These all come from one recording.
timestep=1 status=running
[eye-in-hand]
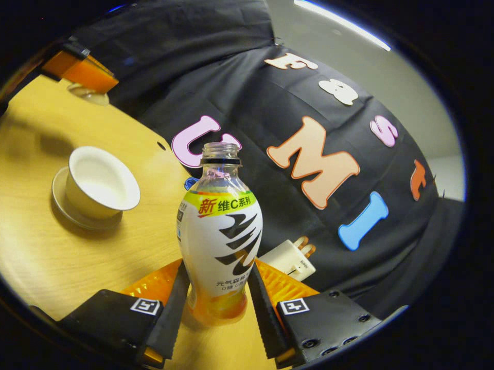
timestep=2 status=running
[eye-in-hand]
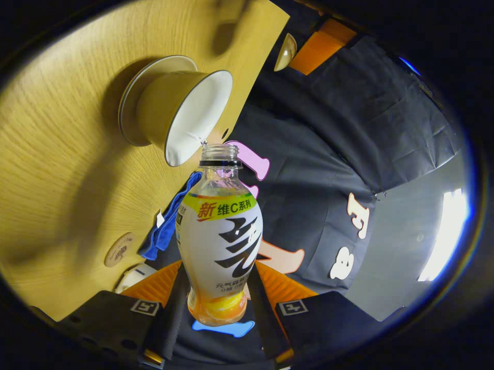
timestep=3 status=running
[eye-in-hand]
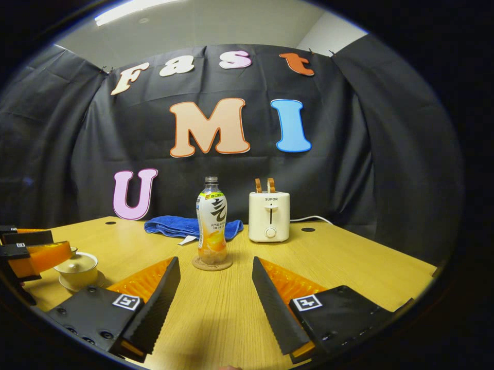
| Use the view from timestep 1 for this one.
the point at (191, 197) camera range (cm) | 8.8 |
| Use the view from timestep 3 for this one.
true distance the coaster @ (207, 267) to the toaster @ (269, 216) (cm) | 24.1 |
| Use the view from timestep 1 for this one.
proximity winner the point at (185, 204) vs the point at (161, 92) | point at (185, 204) |
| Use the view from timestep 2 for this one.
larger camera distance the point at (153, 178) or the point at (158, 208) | point at (158, 208) |
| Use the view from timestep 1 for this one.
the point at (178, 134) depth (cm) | 76.7 |
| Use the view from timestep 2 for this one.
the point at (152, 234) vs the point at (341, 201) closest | point at (152, 234) |
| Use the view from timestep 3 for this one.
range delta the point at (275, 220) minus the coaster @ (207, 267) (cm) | 15.7 |
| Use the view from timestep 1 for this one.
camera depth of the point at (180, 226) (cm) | 8.8 |
